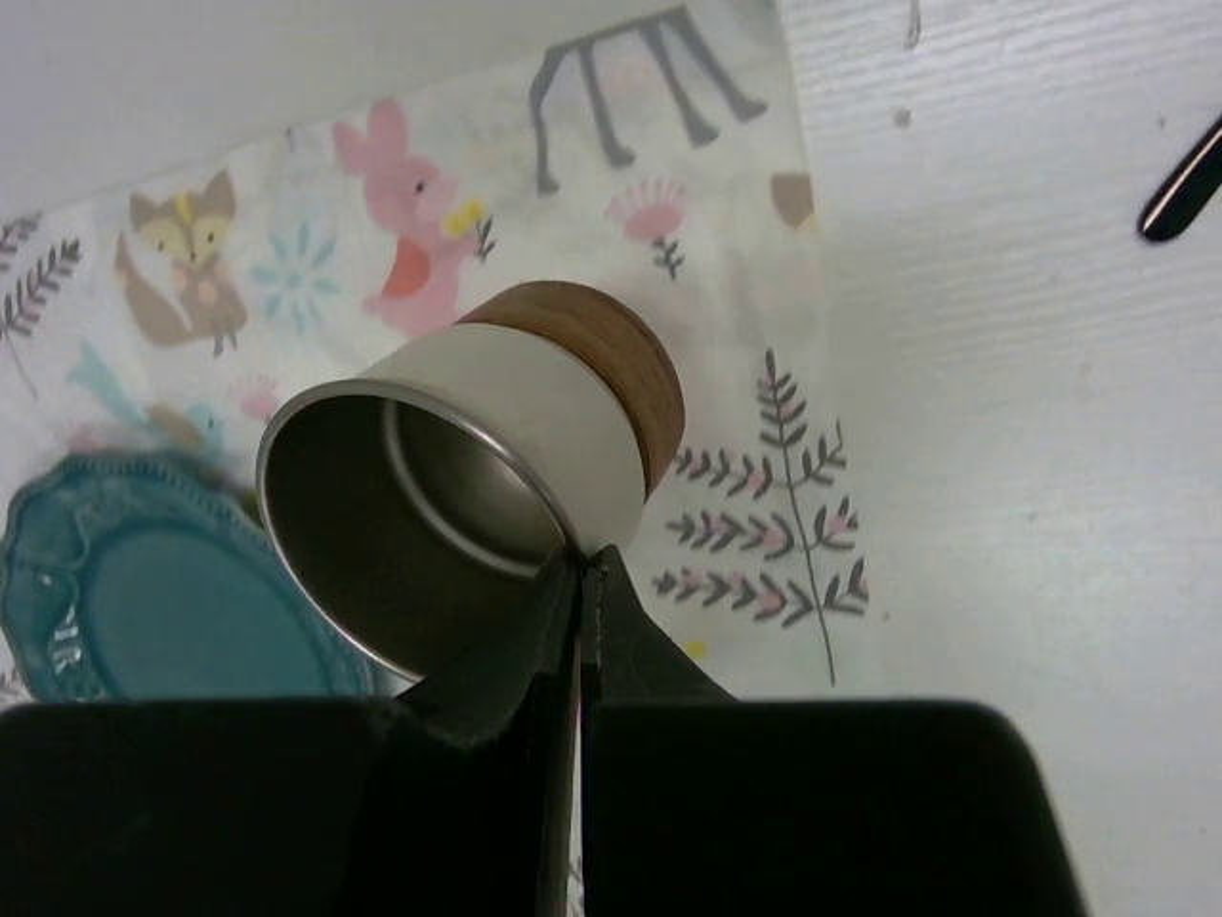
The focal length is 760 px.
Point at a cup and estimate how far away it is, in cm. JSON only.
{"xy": [516, 434], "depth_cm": 13.3}
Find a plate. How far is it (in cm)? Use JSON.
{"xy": [142, 591], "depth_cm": 33.8}
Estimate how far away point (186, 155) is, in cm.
26.2
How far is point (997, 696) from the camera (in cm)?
24.9
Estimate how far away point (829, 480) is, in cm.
23.9
